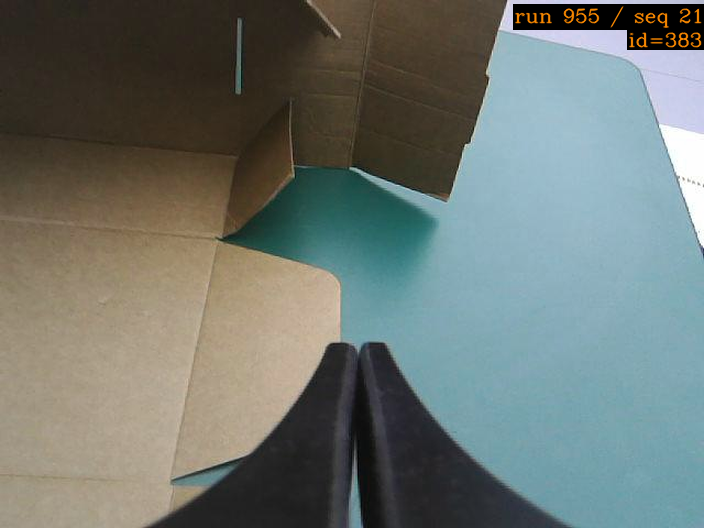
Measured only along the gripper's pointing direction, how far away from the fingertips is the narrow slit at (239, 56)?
Roughly 281 mm.
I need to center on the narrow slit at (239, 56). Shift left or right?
Left.
